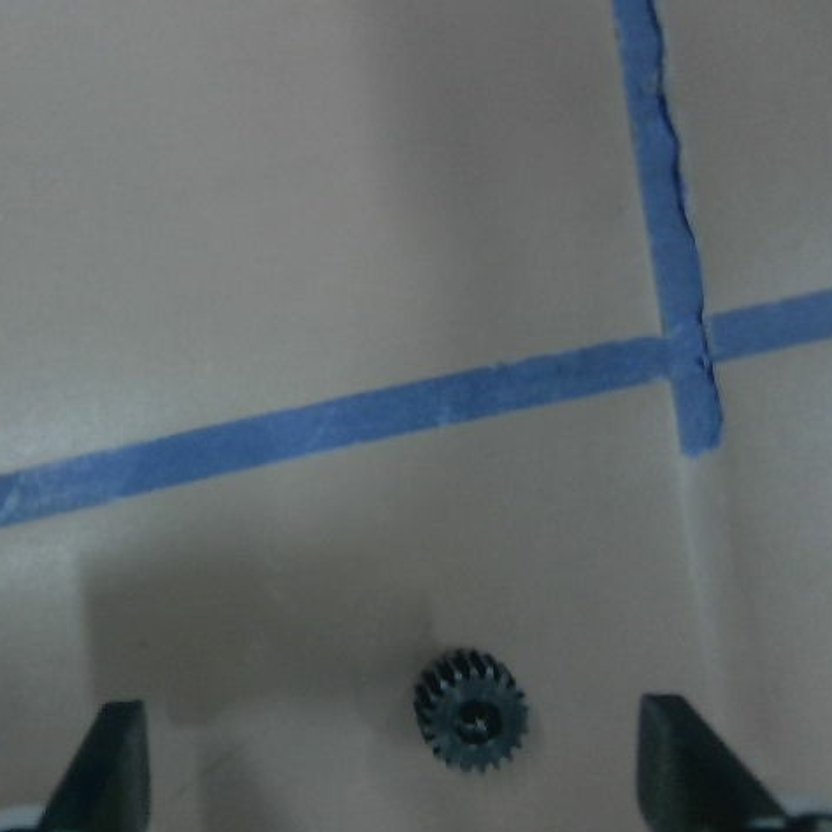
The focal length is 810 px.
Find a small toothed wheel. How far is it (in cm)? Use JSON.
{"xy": [469, 706], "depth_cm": 16.5}
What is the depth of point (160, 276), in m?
0.157
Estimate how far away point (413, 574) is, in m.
0.167
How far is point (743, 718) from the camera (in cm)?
17.6
